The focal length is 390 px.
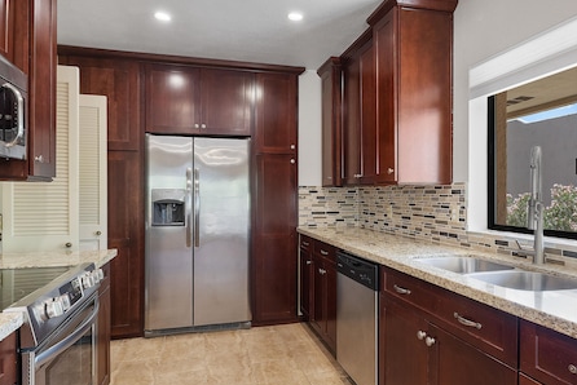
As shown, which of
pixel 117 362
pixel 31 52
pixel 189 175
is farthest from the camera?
pixel 189 175

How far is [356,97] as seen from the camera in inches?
123

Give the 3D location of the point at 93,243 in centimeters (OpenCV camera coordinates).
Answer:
(-148, 39, 303)

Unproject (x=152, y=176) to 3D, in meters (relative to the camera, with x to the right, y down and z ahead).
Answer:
(-1.17, -0.14, 3.42)

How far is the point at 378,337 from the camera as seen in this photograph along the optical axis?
207 cm

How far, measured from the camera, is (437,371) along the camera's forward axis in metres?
1.54

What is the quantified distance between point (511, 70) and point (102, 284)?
2.56 metres

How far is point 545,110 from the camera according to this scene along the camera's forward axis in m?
2.14

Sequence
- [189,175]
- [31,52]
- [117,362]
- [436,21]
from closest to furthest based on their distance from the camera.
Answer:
[31,52] < [436,21] < [117,362] < [189,175]

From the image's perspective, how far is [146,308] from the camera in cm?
343

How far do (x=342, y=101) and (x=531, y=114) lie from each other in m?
1.62

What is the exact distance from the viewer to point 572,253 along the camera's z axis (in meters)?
1.65

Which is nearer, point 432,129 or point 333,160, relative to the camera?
point 432,129

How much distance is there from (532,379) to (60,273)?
189 cm

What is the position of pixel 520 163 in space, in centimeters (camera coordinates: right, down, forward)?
(143, -18, 230)

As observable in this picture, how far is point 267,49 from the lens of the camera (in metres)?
3.35

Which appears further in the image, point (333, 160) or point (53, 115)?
point (333, 160)

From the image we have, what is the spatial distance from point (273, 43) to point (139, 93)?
1.27 meters

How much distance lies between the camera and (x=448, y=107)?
247 cm

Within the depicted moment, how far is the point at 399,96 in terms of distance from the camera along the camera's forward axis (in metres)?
2.41

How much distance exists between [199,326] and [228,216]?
40.7 inches

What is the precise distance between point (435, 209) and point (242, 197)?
1730mm

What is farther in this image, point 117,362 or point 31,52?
point 117,362
